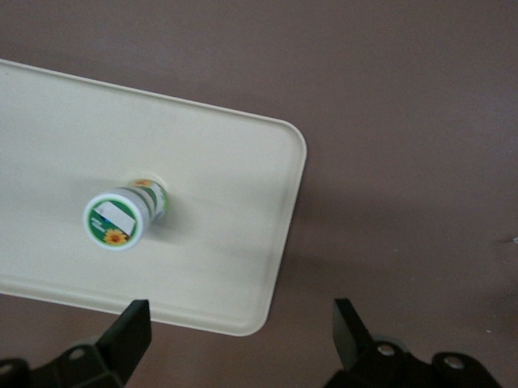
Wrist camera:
Prompt: Determine the displacement, expressed in the gripper frame, that brings the fingertips to the tray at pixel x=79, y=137.
Response: Left: 7.6 inches; up: 3.6 inches; forward: 7.9 inches

